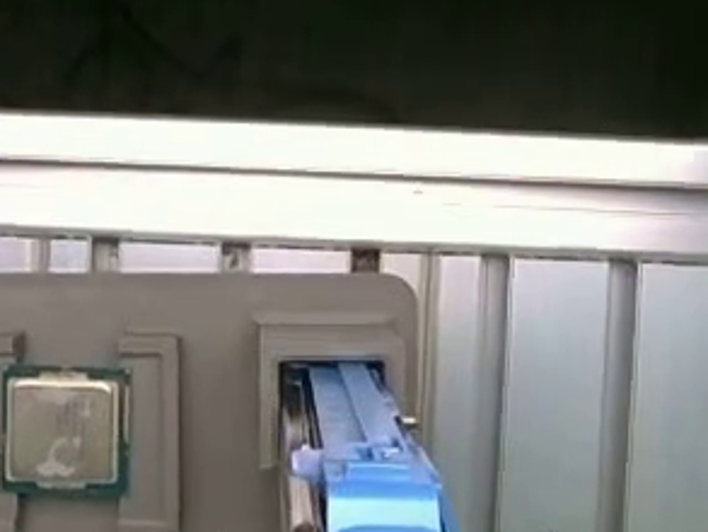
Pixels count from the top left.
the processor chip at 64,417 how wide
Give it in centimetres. 3.4
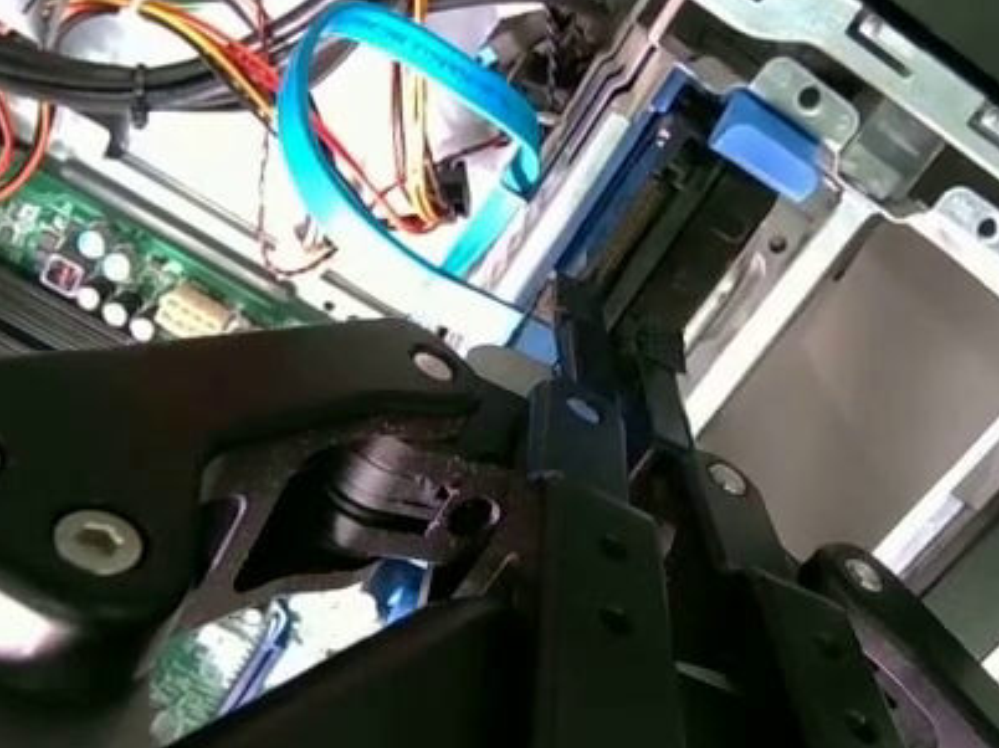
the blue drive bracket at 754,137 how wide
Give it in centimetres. 1.0
